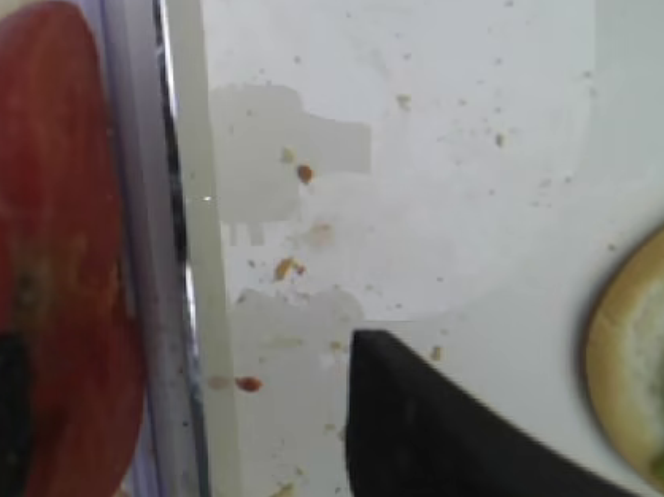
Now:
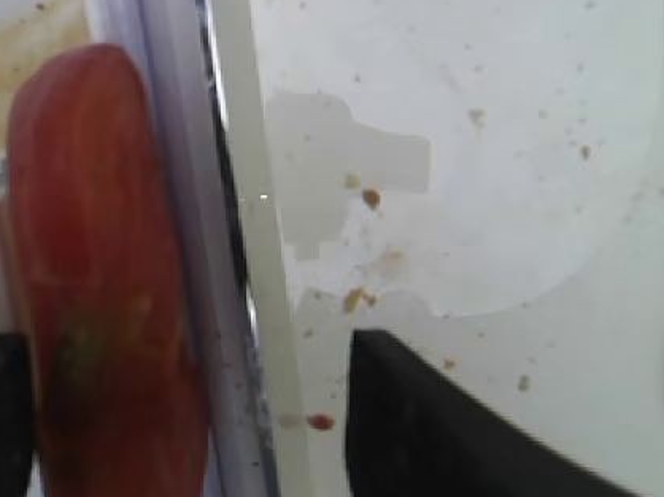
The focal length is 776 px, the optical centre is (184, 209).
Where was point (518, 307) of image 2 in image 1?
[434, 281]
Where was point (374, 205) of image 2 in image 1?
[306, 180]
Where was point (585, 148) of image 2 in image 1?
[499, 135]
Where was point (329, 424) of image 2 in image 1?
[256, 386]
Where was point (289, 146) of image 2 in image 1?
[231, 120]
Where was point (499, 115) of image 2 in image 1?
[424, 101]
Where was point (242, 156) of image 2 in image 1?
[186, 127]
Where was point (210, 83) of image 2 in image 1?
[159, 50]
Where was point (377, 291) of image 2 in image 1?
[306, 261]
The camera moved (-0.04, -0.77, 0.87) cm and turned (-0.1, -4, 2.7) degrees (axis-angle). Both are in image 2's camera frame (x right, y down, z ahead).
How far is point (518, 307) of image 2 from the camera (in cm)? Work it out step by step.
In image 1: (434, 281)
Lens distortion: small
Without the rotation = (434, 281) rotated by (0.1, 4, -2.7) degrees = (498, 268)
Shift in y = 268 − 307 = -39 px
Pixels from centre = 268 − 209 = 59 px
Depth = (focal length × move down − pixels from centre × move ahead) ÷ shift = (776 × (-0.77) − 59 × 0.87) ÷ (-39) = (-597.52 − 51.33) ÷ (-39) = -648.85 ÷ (-39) = 16.6 cm
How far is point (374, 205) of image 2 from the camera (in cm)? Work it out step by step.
In image 1: (306, 180)
Lens distortion: small
Without the rotation = (306, 180) rotated by (0.1, 4, -2.7) degrees = (361, 171)
Shift in y = 171 − 205 = -34 px
Pixels from centre = 171 − 209 = -38 px
Depth = (focal length × move down − pixels from centre × move ahead) ÷ shift = (776 × (-0.77) − (-38) × 0.87) ÷ (-34) = (-597.52 − (-33.06)) ÷ (-34) = -564.46 ÷ (-34) = 16.6 cm
